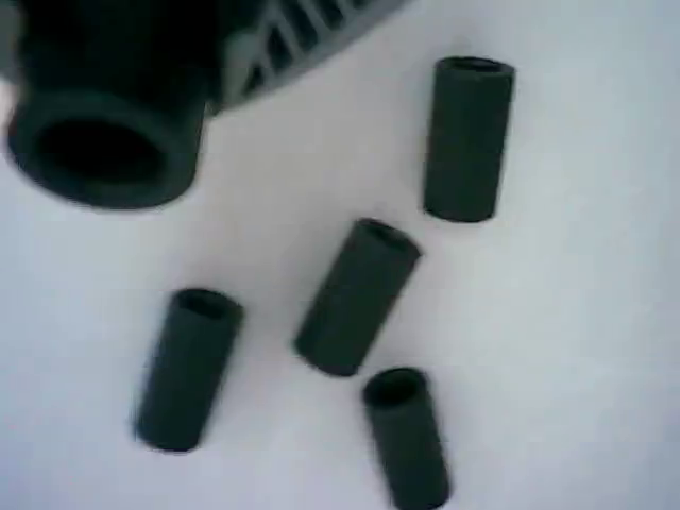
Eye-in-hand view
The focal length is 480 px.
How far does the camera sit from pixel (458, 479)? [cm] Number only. 20.0
